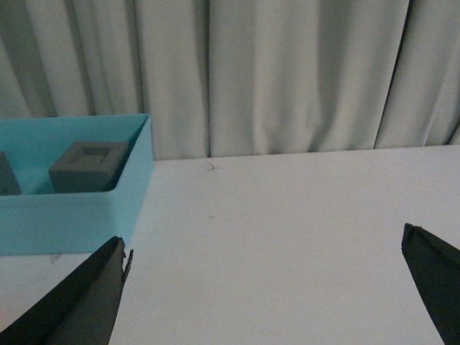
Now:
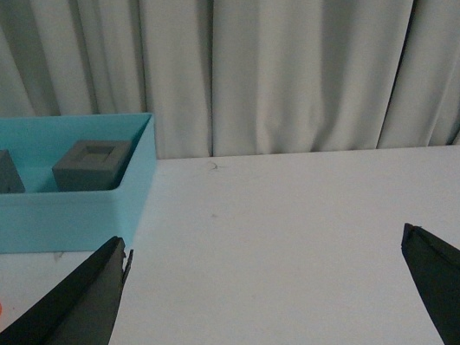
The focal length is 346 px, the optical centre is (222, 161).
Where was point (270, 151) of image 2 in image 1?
[267, 151]
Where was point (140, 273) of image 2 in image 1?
[137, 275]
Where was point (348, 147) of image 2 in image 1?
[346, 148]
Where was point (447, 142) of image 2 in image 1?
[444, 142]
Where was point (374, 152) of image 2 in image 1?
[372, 153]
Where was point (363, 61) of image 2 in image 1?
[359, 62]
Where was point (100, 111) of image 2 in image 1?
[96, 112]
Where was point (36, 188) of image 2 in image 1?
[33, 190]
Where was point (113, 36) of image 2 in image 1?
[109, 37]
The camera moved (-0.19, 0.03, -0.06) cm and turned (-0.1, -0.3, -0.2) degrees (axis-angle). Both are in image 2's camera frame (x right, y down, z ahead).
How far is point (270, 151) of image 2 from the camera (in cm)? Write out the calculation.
In image 1: (267, 151)
Lens distortion: small
With the camera's turn undone = (267, 151) rotated by (0.1, 0.3, 0.2) degrees = (269, 151)
Parallax in x = 269 − 270 = -1 px, too small to triangulate
Estimated depth ≈ 68.2 cm
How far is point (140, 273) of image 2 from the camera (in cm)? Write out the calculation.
In image 1: (137, 275)
Lens distortion: small
With the camera's turn undone = (137, 275) rotated by (0.1, 0.3, 0.2) degrees = (139, 274)
Parallax in x = 139 − 140 = -1 px, too small to triangulate
Estimated depth ≈ 43.2 cm
